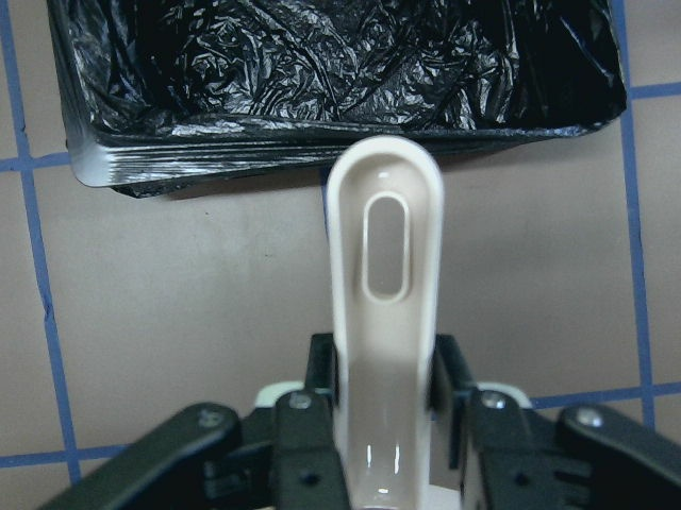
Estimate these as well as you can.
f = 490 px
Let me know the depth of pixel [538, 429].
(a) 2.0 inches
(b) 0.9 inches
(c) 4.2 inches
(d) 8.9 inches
(c)
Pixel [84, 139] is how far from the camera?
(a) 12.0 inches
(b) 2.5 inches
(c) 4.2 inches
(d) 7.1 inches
(a)
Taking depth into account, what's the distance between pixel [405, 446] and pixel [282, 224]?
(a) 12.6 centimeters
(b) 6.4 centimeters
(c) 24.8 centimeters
(c)
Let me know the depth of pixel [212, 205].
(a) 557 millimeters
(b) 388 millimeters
(b)
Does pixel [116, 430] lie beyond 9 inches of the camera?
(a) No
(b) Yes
(b)
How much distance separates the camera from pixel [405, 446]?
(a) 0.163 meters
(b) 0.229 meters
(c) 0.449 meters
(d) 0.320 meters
(a)
